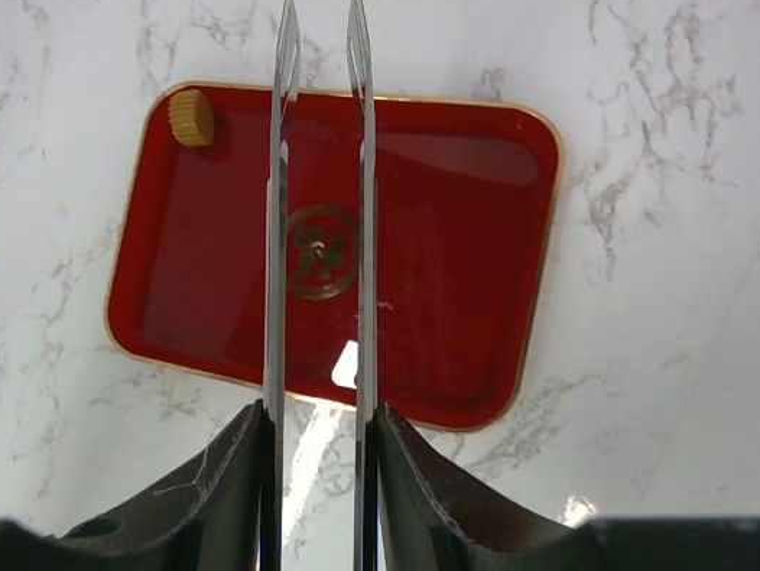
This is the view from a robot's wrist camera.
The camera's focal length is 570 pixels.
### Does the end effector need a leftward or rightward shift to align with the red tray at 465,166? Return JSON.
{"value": "right"}

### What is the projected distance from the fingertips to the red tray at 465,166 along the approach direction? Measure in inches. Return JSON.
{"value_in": 7}

